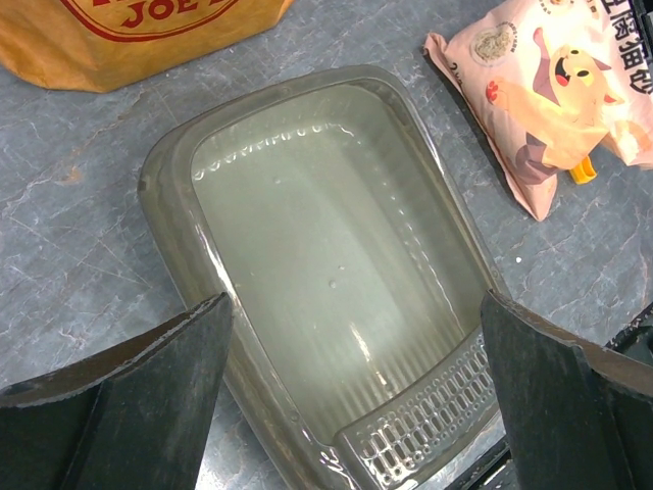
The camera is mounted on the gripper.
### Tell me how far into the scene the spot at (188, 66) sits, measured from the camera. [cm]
45.4 cm

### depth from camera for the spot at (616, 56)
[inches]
17.4 in

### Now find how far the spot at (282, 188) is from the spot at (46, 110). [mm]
218 mm

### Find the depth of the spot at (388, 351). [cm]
44.7 cm

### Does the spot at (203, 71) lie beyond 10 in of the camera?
Yes

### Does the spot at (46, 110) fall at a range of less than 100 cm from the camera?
Yes

